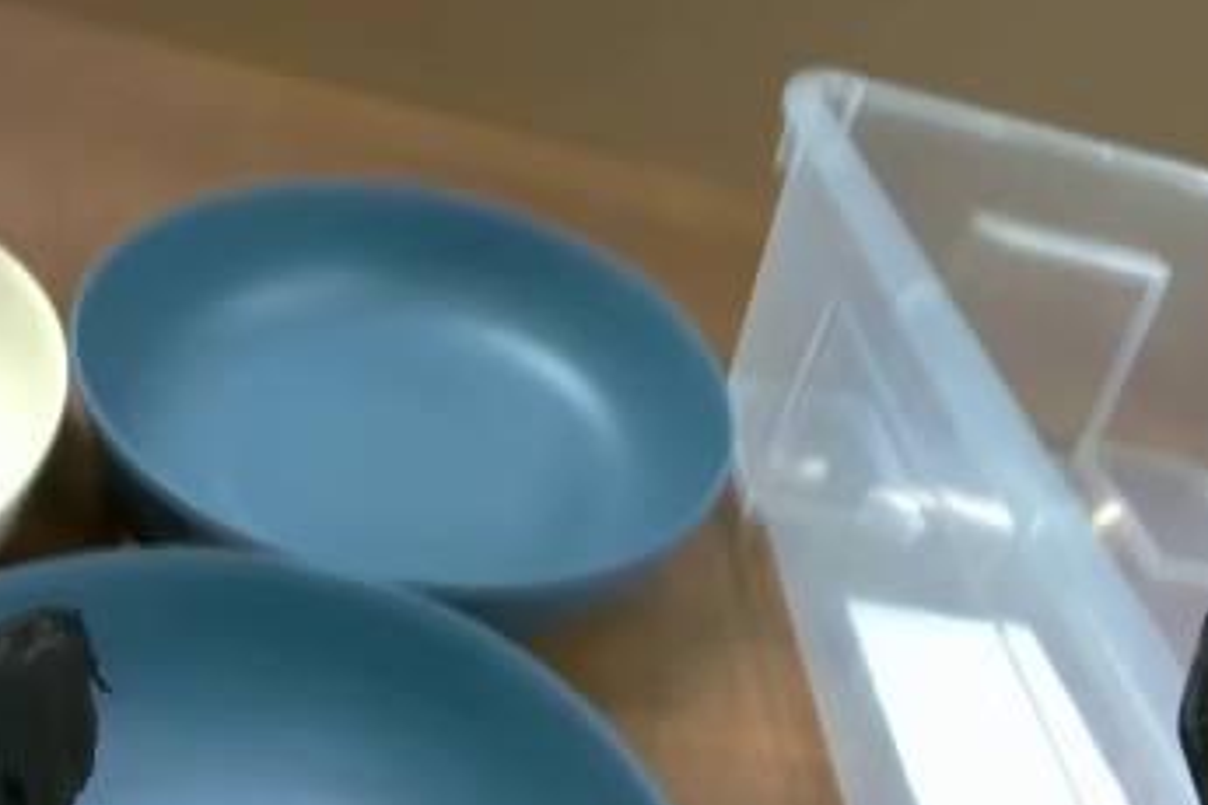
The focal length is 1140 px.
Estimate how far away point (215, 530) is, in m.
0.266
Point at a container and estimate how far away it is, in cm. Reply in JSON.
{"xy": [1129, 397], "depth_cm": 46.4}
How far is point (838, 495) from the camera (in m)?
0.347
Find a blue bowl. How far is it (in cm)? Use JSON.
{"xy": [407, 400], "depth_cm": 38.8}
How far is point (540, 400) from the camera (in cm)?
40.5
